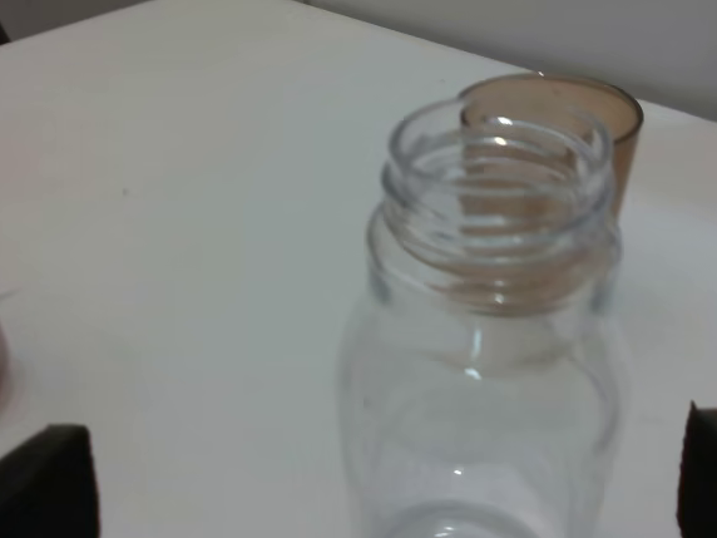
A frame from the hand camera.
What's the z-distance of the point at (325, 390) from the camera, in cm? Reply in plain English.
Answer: Looking through the camera, the point at (325, 390) is about 30.7 cm away.
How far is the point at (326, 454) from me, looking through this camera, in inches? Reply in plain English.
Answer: From the viewpoint of this photo, the point at (326, 454) is 11.1 in away.
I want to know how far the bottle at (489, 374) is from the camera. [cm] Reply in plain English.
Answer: In this image, the depth of the bottle at (489, 374) is roughly 30.9 cm.
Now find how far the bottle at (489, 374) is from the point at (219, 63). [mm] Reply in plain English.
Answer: Straight-line distance, the point at (219, 63) to the bottle at (489, 374): 404 mm.
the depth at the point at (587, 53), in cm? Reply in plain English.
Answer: From the viewpoint of this photo, the point at (587, 53) is 55.2 cm away.
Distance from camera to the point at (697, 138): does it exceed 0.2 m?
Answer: yes
